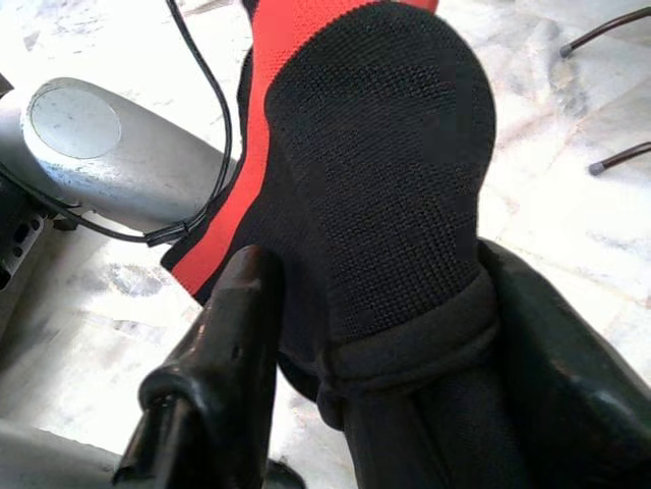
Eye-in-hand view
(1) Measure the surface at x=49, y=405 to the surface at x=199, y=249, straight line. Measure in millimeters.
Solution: 973 millimeters
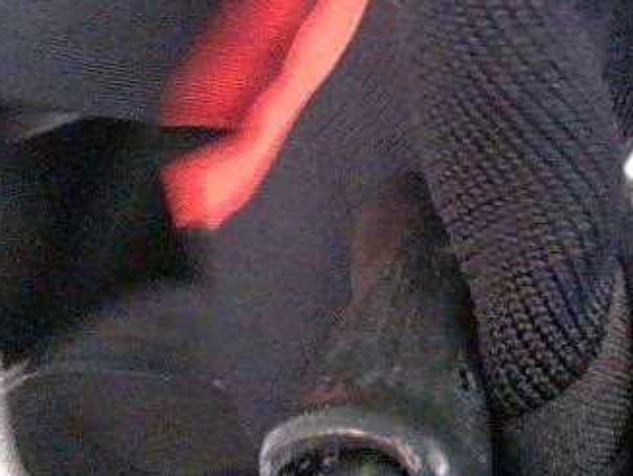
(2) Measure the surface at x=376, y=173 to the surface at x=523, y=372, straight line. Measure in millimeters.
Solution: 43 millimeters
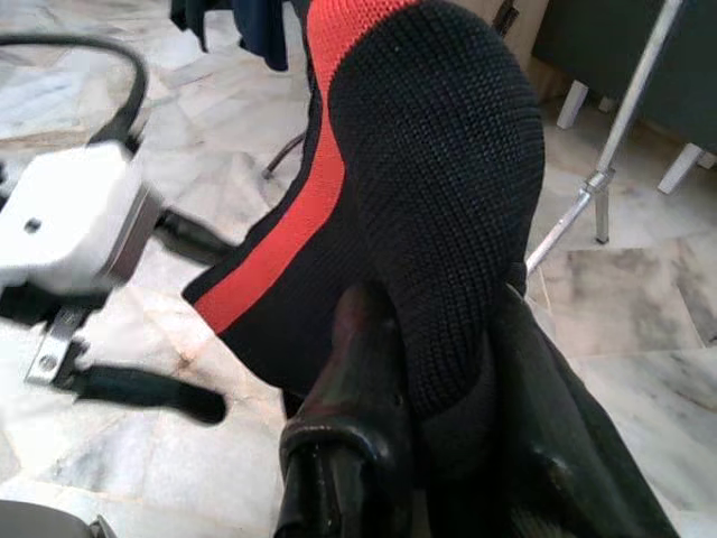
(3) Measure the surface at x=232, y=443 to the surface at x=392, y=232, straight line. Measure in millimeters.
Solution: 899 millimeters
